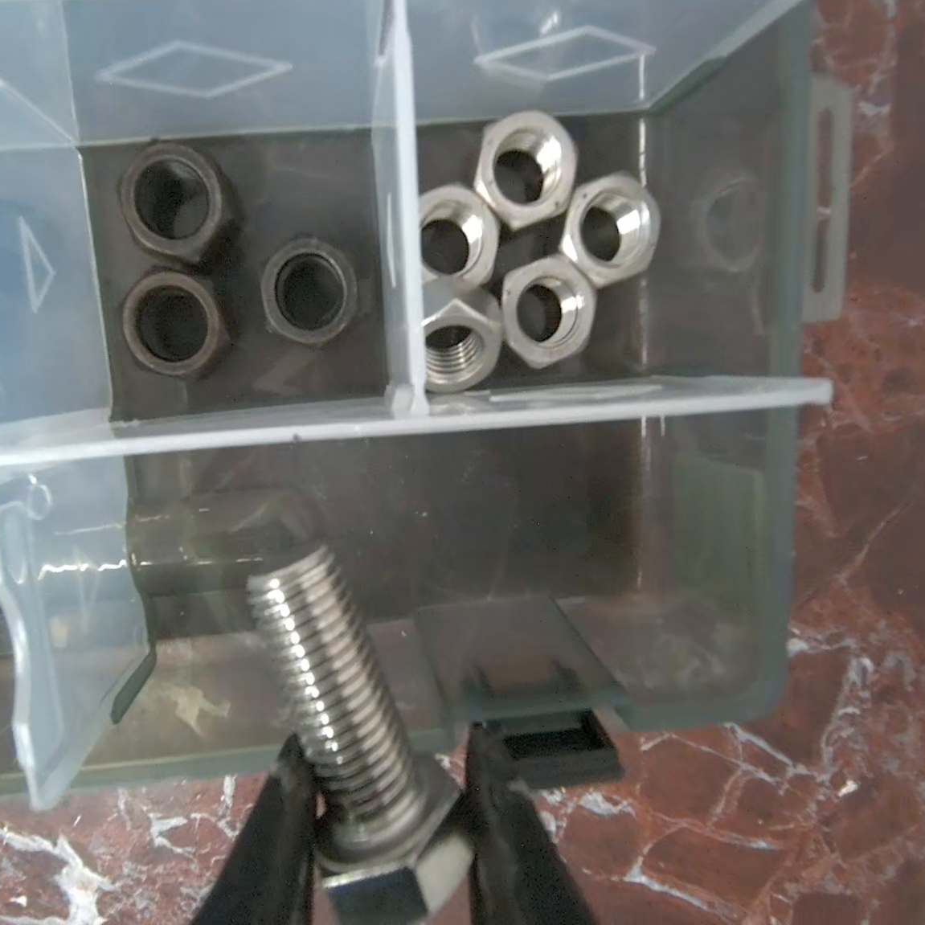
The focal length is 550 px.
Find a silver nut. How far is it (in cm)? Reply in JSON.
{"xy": [525, 133], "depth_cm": 13.0}
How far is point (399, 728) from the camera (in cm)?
8.5
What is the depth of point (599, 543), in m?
0.157
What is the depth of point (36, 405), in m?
0.105
